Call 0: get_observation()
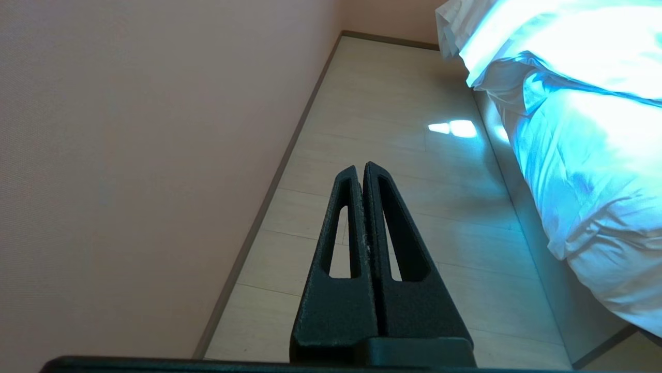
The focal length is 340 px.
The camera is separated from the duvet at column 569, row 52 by 711 mm.
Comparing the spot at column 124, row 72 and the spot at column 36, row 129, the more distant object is the spot at column 124, row 72.
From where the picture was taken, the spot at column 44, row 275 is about 328 mm away.
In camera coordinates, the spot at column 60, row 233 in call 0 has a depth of 338 mm.
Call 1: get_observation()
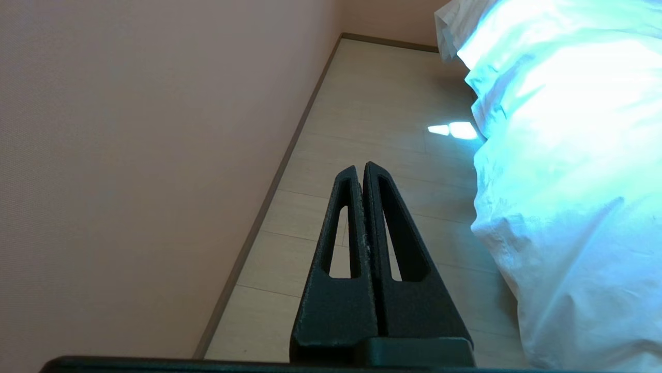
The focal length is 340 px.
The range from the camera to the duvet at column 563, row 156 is 602 mm.
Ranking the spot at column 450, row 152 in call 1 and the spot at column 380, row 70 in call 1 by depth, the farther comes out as the spot at column 380, row 70 in call 1.
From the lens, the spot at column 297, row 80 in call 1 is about 1277 mm away.
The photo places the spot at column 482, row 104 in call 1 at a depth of 974 mm.
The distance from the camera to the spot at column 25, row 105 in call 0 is 282 mm.
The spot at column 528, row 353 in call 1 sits 630 mm from the camera.
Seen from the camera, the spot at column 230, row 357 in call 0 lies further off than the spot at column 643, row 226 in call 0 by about 288 mm.
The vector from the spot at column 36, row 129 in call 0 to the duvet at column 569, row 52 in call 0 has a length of 900 mm.
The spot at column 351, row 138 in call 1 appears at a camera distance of 1511 mm.
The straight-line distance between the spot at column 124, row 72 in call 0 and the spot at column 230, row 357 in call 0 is 653 mm.
